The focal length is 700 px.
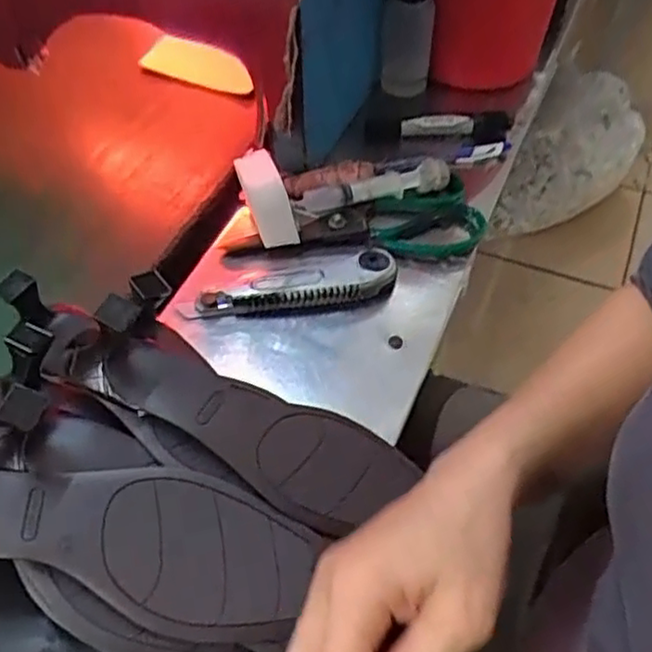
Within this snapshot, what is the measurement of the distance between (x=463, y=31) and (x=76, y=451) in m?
0.513

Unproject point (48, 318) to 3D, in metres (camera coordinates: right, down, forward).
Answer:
(-0.170, -0.005, 0.430)

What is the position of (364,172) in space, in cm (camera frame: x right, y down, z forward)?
(3.2, -12.9, 58.3)

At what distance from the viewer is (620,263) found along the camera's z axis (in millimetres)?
1833

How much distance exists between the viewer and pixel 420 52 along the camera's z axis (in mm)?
694

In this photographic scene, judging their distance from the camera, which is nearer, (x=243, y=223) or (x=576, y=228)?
(x=243, y=223)

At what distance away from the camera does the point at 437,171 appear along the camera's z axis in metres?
0.580

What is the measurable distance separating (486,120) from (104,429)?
0.463m

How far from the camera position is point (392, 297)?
0.534 metres

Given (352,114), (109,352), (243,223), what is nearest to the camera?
(109,352)

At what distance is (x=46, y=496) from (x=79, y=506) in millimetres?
17

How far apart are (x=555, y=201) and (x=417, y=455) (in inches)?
55.36

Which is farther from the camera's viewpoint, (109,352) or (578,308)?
(578,308)

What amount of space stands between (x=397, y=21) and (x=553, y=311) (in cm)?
133.6

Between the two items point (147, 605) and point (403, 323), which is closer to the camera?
point (147, 605)

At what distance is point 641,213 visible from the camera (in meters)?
1.921

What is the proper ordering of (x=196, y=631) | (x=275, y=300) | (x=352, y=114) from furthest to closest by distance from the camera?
(x=352, y=114) → (x=275, y=300) → (x=196, y=631)

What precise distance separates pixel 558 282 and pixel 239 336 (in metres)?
1.500

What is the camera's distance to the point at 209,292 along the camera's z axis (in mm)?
511

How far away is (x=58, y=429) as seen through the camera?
383 mm

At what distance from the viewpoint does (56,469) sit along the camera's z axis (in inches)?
14.42

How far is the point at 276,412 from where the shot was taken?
0.421 meters

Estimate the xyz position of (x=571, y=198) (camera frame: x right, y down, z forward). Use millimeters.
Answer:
(623, -322, 1761)
